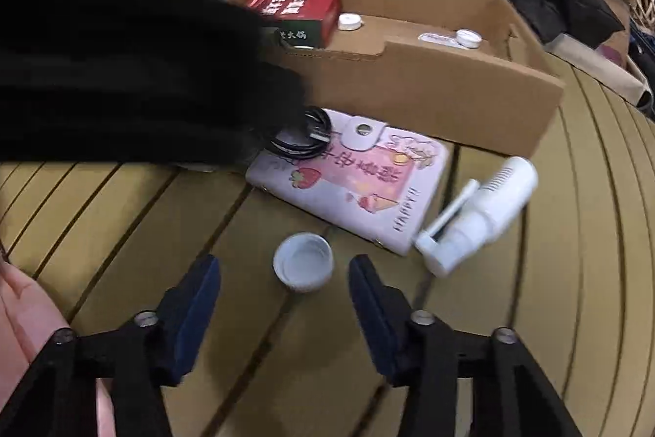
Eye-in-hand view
Would a gripper entering from the right border of the photo reach the white spray bottle near (x=481, y=208) sooner than one entering from the left border?
=> yes
The gripper is over the white spray bottle near (x=481, y=208) and must go to the white cap near (x=303, y=260). Which way across the image should it move, left or right?
=> left
